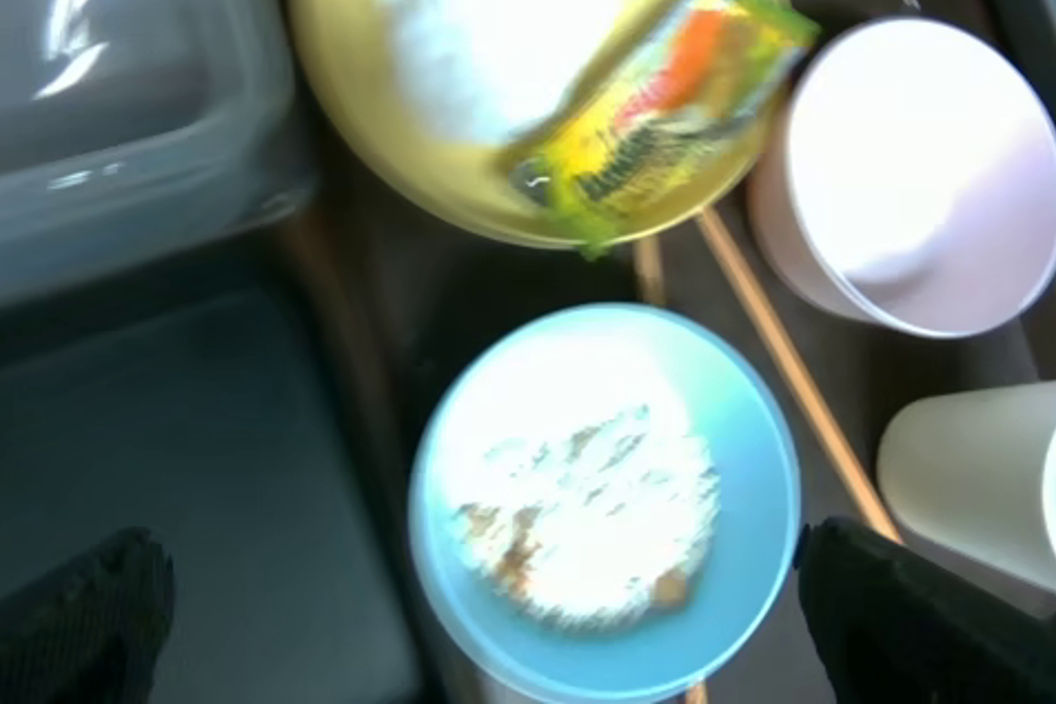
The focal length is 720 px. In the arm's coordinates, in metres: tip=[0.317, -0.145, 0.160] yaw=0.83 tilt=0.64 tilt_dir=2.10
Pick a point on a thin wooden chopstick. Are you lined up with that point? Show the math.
Thin wooden chopstick: pixel (722, 240)
Spot straight below the gripper: (373, 468)
Error right in the image ~ 0.136 m
Error up in the image ~ 0.089 m
Image right, in the arm's axes = (cos(yaw), sin(yaw)) = (cos(0.83), sin(0.83)) = (0.675, 0.738)
Image up, in the arm's axes = (-sin(yaw), cos(yaw)) = (-0.738, 0.675)
Move = error right * image right + error up * image up = 0.136 * (0.675, 0.738) + 0.089 * (-0.738, 0.675) = (0.026, 0.160) m
Target = tip + move = (0.317, -0.145) + (0.026, 0.160) = (0.343, 0.015) m
Length of the move = sqrt(0.026**2 + 0.160**2) = 0.162 m
Lined up (within 0.02 m)? 0.162 >= 0.02, so no
